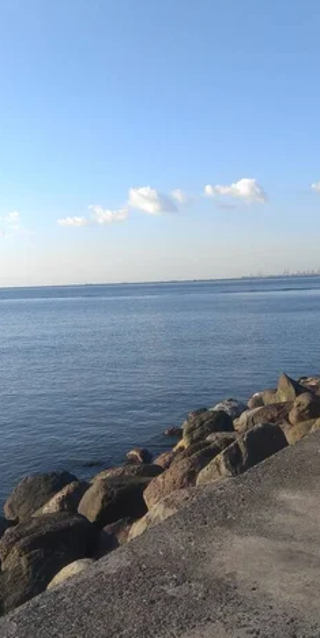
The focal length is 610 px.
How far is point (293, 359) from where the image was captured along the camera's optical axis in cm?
2990

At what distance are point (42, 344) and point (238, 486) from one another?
3904 centimetres

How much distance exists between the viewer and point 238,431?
11.9 m

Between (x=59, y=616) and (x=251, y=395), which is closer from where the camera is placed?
(x=59, y=616)

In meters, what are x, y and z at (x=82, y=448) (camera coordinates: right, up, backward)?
(-2.02, -3.38, -15.90)

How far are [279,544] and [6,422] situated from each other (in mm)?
16310

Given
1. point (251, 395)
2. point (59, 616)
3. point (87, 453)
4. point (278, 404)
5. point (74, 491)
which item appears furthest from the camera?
point (251, 395)

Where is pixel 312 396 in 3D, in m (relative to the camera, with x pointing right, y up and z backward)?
(2.80, -1.43, -11.15)

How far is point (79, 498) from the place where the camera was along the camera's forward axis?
9.35 metres

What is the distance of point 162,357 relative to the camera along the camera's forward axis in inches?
1270

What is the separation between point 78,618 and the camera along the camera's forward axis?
3.38 metres

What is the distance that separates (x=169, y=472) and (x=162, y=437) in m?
8.23

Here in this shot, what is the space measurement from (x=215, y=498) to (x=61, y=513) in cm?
338

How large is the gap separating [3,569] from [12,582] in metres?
0.55

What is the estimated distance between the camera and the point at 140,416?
1899 centimetres

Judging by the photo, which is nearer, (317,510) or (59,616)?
(59,616)

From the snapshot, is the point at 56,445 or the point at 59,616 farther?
the point at 56,445

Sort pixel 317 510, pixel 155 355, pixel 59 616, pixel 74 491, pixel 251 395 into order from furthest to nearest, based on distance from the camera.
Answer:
pixel 155 355, pixel 251 395, pixel 74 491, pixel 317 510, pixel 59 616

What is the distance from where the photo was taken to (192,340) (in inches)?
1569

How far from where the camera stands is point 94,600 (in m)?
3.55

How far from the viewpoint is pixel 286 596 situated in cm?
343

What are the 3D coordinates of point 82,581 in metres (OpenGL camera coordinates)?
(-0.49, -1.65, -3.81)

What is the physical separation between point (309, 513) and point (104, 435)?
41.6 ft
